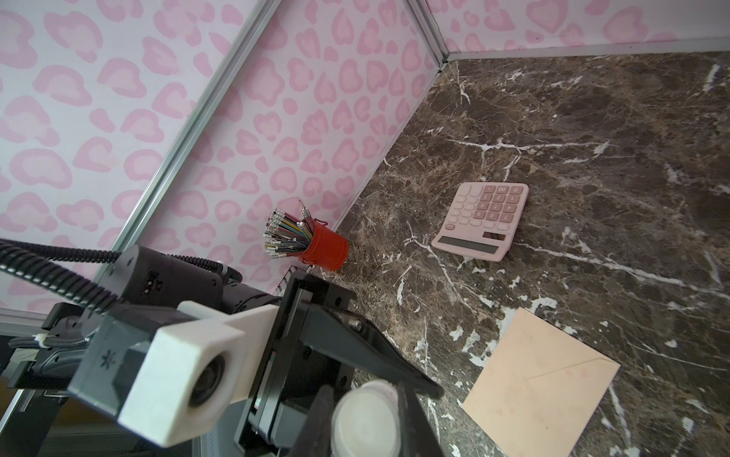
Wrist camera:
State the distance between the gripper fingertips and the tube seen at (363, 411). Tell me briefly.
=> The separation between the fingertips and the tube seen at (363, 411) measures 1.1 centimeters.
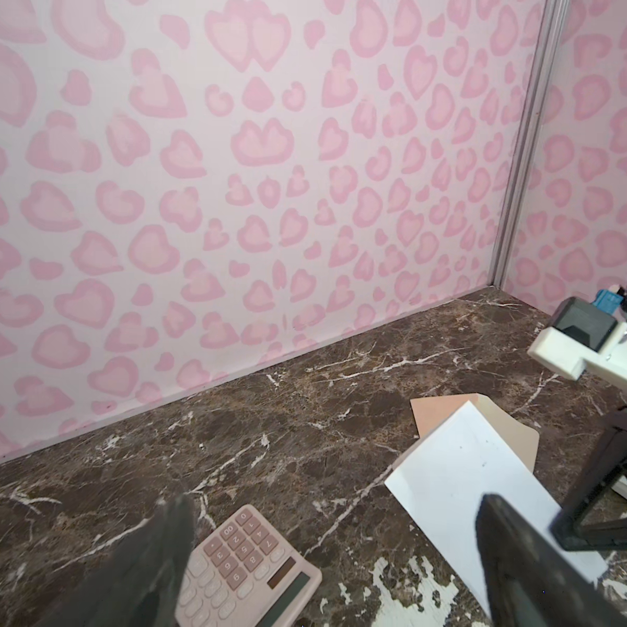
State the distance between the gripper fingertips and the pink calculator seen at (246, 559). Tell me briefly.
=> The separation between the fingertips and the pink calculator seen at (246, 559) measures 36.6 centimeters.
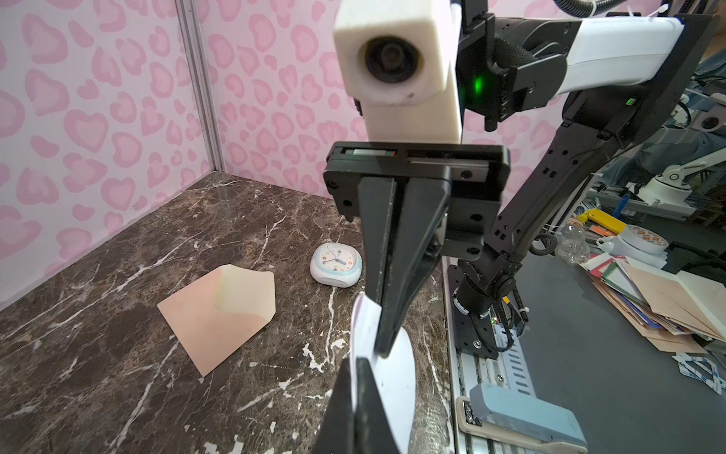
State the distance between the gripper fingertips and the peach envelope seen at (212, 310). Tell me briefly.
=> The separation between the fingertips and the peach envelope seen at (212, 310) measures 42.4 centimeters.
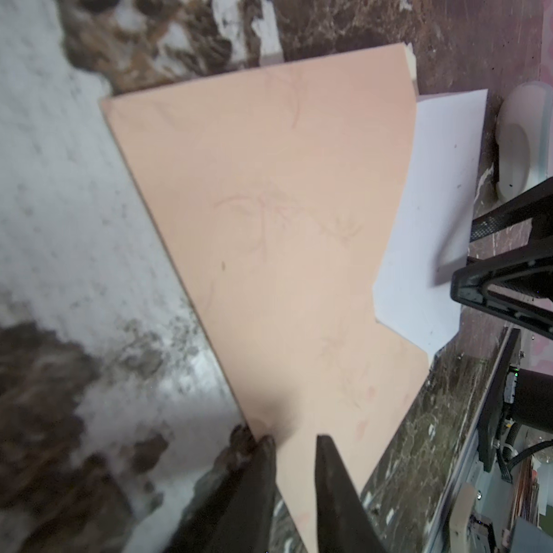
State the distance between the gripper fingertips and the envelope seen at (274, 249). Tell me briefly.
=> The separation between the fingertips and the envelope seen at (274, 249) measures 5.8 centimeters.
